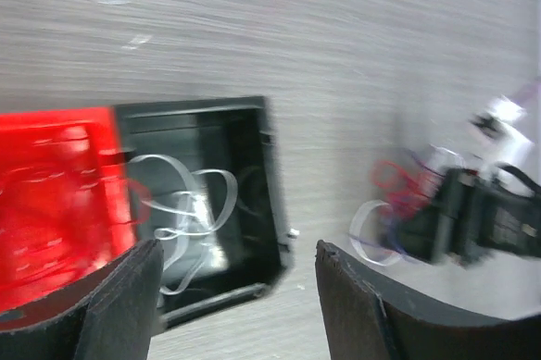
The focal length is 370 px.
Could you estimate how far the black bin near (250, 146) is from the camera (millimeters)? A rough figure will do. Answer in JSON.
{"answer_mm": 309}
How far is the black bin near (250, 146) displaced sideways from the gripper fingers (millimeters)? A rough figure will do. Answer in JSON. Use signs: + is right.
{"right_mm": 8}
